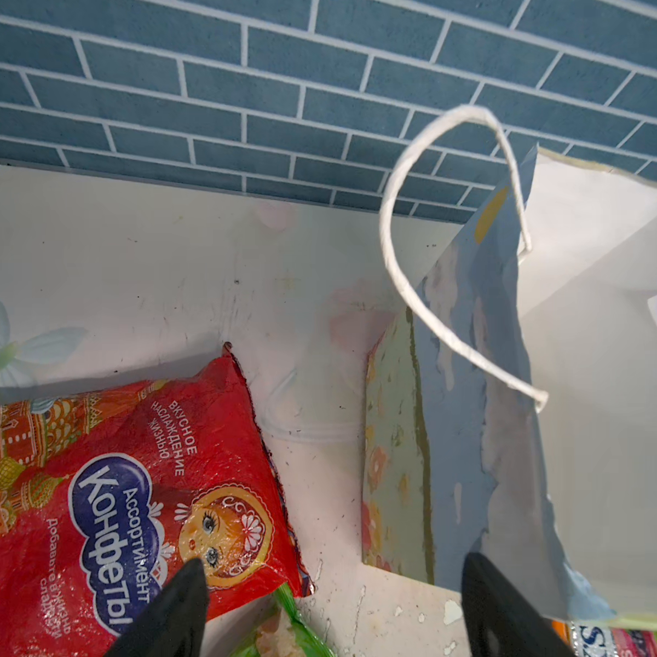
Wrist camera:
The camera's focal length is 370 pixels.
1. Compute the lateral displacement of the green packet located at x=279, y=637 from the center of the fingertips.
left: 4.3 cm
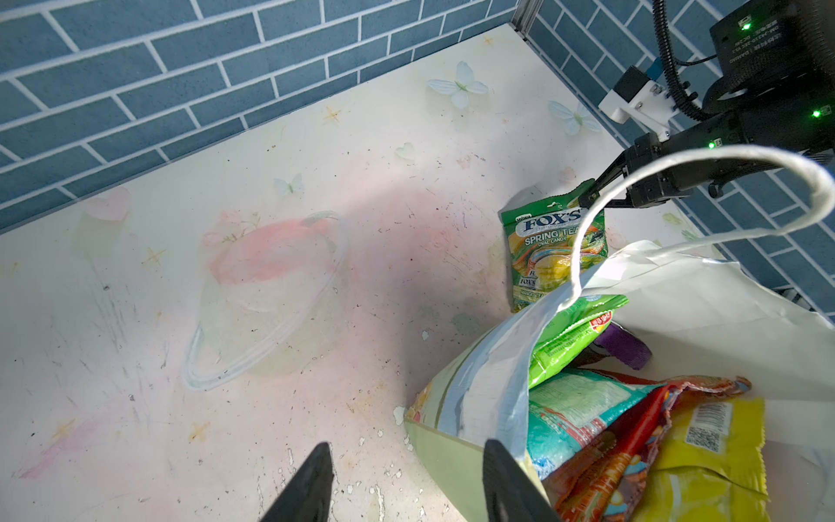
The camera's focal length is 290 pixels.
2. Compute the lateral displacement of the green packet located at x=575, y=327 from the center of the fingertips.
right: 13.7 cm
